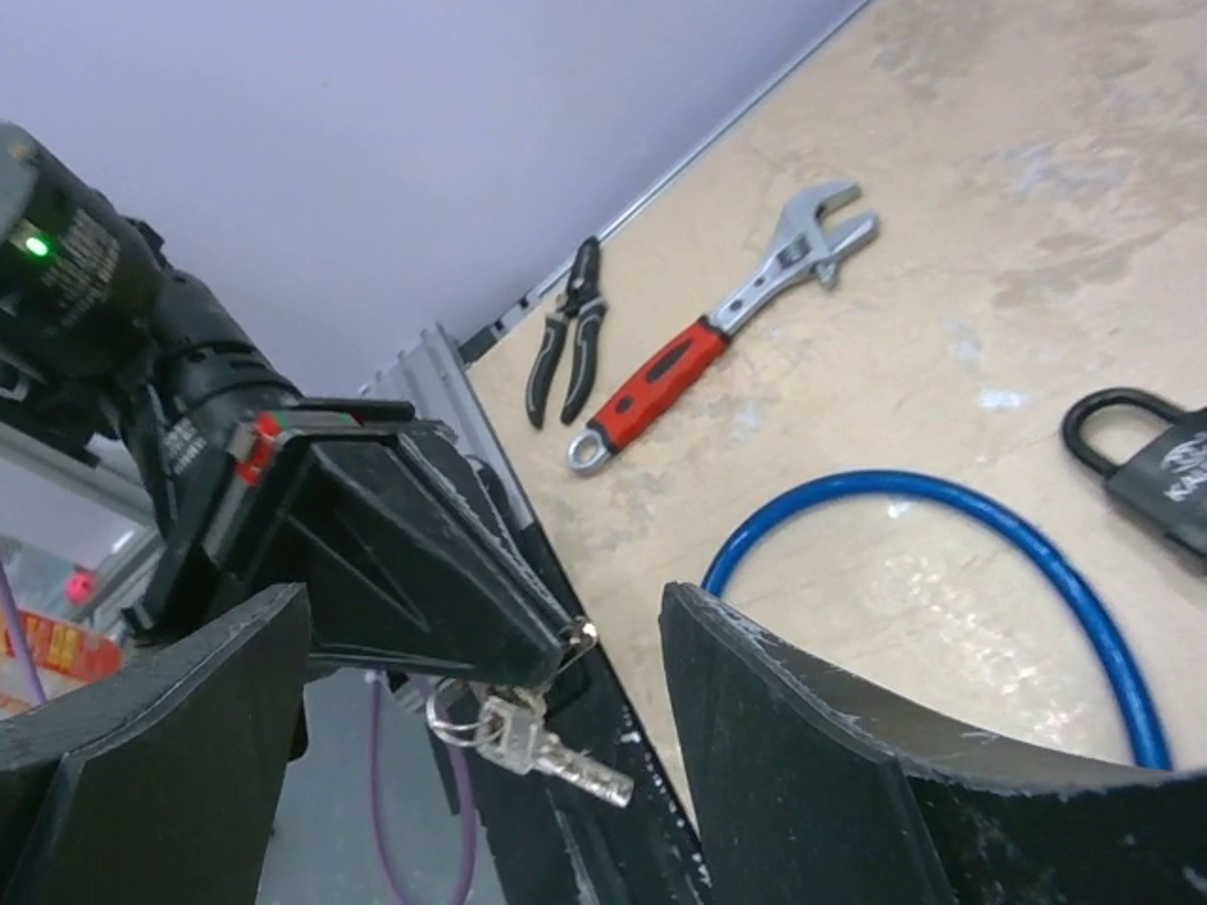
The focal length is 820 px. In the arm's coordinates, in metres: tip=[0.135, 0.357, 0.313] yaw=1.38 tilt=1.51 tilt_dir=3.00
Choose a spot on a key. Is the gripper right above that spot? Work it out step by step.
Key: at (523, 745)
Where the gripper would land: (938, 892)
Gap right in the image: about -0.029 m
Gap up in the image: about -0.004 m
Image right, in the arm's axes = (cos(yaw), sin(yaw)) = (cos(1.38), sin(1.38)) = (0.190, 0.982)
Image up, in the arm's axes = (-sin(yaw), cos(yaw)) = (-0.982, 0.190)
Move = gap right * image right + gap up * image up = -0.029 * (0.190, 0.982) + (-0.004) * (-0.982, 0.190) = (-0.002, -0.029) m
Goal = tip + move = (0.135, 0.357) + (-0.002, -0.029) = (0.133, 0.328) m
Length of the move = sqrt((-0.002)^2 + (-0.029)^2) = 0.029 m
Lined up (within 0.02 m)? 0.029 >= 0.02, so no
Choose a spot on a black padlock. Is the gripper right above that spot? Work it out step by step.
Black padlock: at (1194, 485)
Where the gripper would land: (938, 892)
Gap right in the image: about 0.146 m
Gap up in the image: about 0.122 m
Image right, in the arm's axes = (cos(yaw), sin(yaw)) = (cos(1.38), sin(1.38)) = (0.190, 0.982)
Image up, in the arm's axes = (-sin(yaw), cos(yaw)) = (-0.982, 0.190)
Move = gap right * image right + gap up * image up = 0.146 * (0.190, 0.982) + 0.122 * (-0.982, 0.190) = (-0.092, 0.167) m
Goal = tip + move = (0.135, 0.357) + (-0.092, 0.167) = (0.043, 0.524) m
Length of the move = sqrt((-0.092)^2 + 0.167^2) = 0.191 m
Lined up (within 0.02 m)? 0.191 >= 0.02, so no
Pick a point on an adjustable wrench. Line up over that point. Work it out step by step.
Adjustable wrench: at (811, 246)
Where the gripper would land: (938, 892)
Gap right in the image: about 0.050 m (measured in the arm's xy plane; from this camera angle, the point appears left of the landing spot)
Gap up in the image: about 0.357 m
Image right, in the arm's axes = (cos(yaw), sin(yaw)) = (cos(1.38), sin(1.38)) = (0.190, 0.982)
Image up, in the arm's axes = (-sin(yaw), cos(yaw)) = (-0.982, 0.190)
Move = gap right * image right + gap up * image up = 0.050 * (0.190, 0.982) + 0.357 * (-0.982, 0.190) = (-0.341, 0.117) m
Goal = tip + move = (0.135, 0.357) + (-0.341, 0.117) = (-0.206, 0.474) m
Length of the move = sqrt((-0.341)^2 + 0.117^2) = 0.361 m
Lined up before moving (within 0.02 m)? 0.361 >= 0.02, so no
